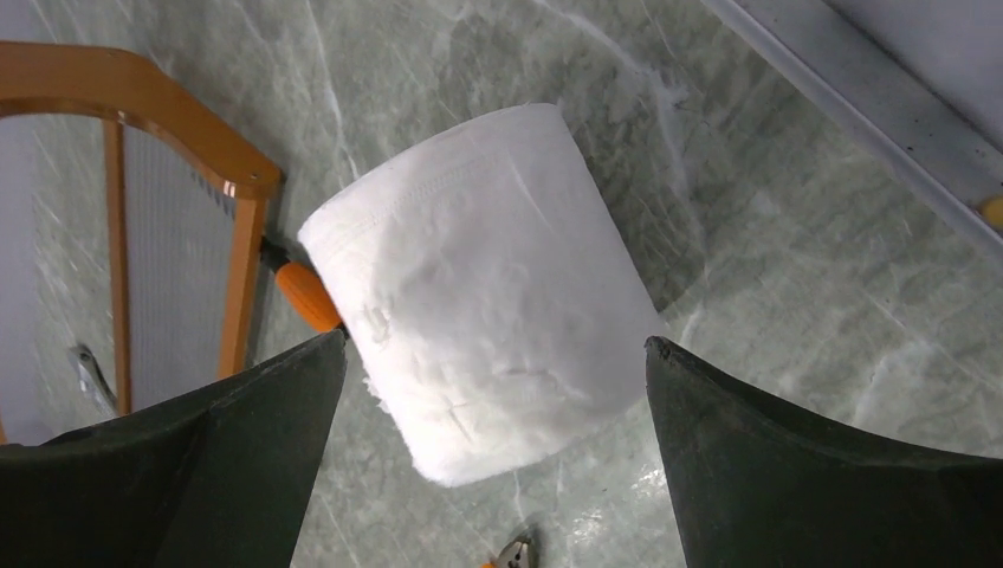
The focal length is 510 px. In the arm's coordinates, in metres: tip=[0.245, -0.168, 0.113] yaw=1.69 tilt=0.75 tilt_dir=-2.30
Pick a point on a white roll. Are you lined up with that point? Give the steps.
White roll: at (471, 259)
Where the gripper would land, going straight down: (495, 342)
Offset right in the image ≈ -0.010 m
Offset up in the image ≈ 0.023 m
Image right, in the arm's axes = (cos(yaw), sin(yaw)) = (cos(1.69), sin(1.69)) = (-0.119, 0.993)
Image up, in the arm's axes = (-sin(yaw), cos(yaw)) = (-0.993, -0.119)
Move = offset right × image right + offset up × image up = -0.010 × (-0.119, 0.993) + 0.023 × (-0.993, -0.119) = (-0.022, -0.013) m
Target = tip + move = (0.245, -0.168) + (-0.022, -0.013) = (0.223, -0.181) m
Distance to move = √((-0.022)² + (-0.013)²) = 0.026 m
Lined up (within 0.02 m)? 0.026 ≥ 0.02, so no
